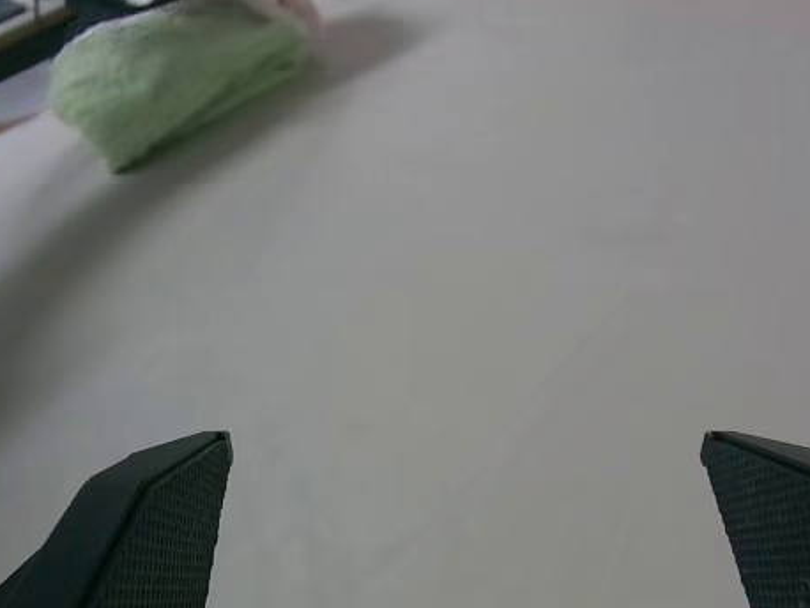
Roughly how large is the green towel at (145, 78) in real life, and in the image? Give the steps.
Physical span ≈ 13.3 cm
Edges: (67, 121), (256, 18)
Span in pixels = √((256 - 67)² + (121 - 18)²) = 215 px
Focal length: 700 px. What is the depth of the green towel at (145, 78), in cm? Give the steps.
Depth = focal length · physical span / span in pixels = 700 · 13.3 / 215 = 43.3 cm
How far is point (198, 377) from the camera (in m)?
0.263
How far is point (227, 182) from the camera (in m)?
0.386
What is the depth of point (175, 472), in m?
0.081
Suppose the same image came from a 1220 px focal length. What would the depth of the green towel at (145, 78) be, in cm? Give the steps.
Depth = focal length · physical span / span in pixels = 1220 · 13.3 / 215 = 75.5 cm
